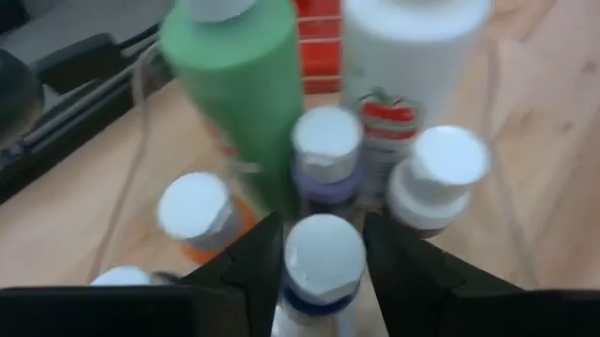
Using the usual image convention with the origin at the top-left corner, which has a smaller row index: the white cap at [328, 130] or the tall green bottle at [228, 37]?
the tall green bottle
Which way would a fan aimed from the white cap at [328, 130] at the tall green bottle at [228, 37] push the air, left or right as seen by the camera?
left
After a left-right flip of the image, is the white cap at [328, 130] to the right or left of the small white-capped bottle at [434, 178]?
right
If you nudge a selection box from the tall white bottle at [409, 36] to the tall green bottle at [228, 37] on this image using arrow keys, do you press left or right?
left
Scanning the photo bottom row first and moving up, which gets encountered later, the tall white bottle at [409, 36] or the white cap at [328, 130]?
the tall white bottle
